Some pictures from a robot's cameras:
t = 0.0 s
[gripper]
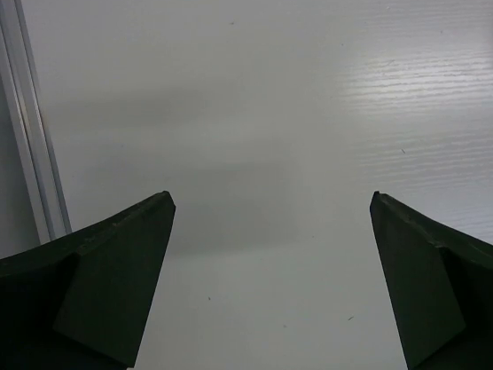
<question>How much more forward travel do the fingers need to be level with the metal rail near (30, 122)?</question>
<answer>The metal rail near (30, 122): 12.1 centimetres.</answer>
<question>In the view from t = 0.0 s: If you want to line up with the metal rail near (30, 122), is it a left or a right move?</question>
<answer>Left, that's it.</answer>
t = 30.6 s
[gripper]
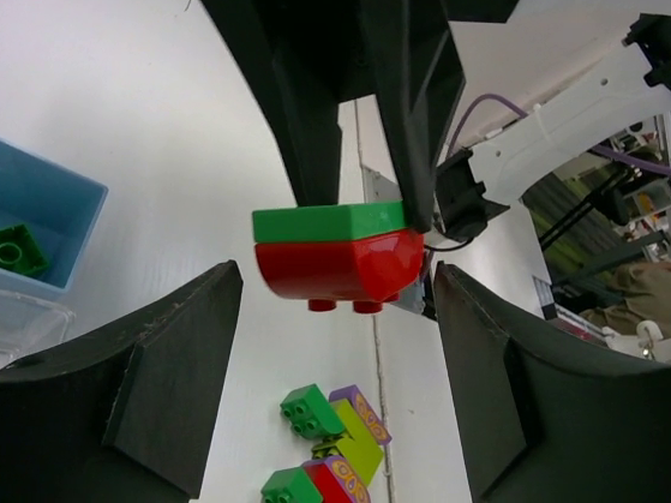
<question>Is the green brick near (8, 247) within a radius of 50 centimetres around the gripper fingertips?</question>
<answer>Yes.</answer>
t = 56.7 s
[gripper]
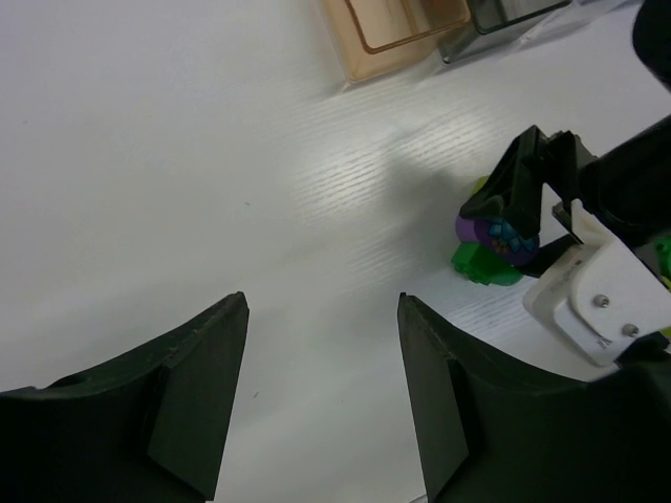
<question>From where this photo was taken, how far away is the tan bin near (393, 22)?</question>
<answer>It's about 33.5 centimetres away.</answer>
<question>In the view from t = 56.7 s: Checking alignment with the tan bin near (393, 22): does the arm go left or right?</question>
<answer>Going by the photo, right.</answer>
